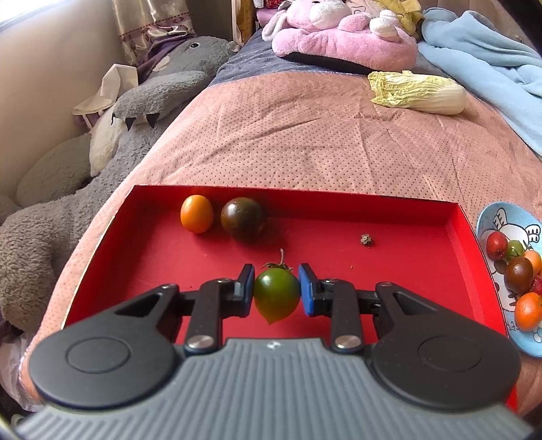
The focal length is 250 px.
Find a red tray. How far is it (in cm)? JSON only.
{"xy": [390, 271], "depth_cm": 19.7}
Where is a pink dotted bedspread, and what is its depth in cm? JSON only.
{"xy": [305, 135], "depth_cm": 32.6}
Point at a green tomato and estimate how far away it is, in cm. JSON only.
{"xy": [276, 296], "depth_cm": 13.4}
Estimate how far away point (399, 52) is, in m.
0.421
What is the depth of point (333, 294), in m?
0.104
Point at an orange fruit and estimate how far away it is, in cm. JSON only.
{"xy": [195, 214], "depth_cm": 20.5}
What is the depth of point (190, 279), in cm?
19.0
